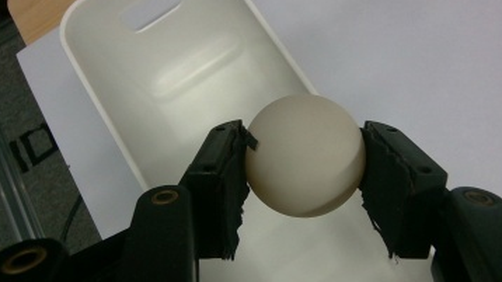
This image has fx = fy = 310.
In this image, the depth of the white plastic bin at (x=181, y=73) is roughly 25.4 centimeters.
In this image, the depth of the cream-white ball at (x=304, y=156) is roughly 9.4 centimeters.
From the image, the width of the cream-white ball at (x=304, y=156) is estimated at 3.8 centimeters.
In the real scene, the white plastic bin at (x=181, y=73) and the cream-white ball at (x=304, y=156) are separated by 19.2 centimeters, point to point.
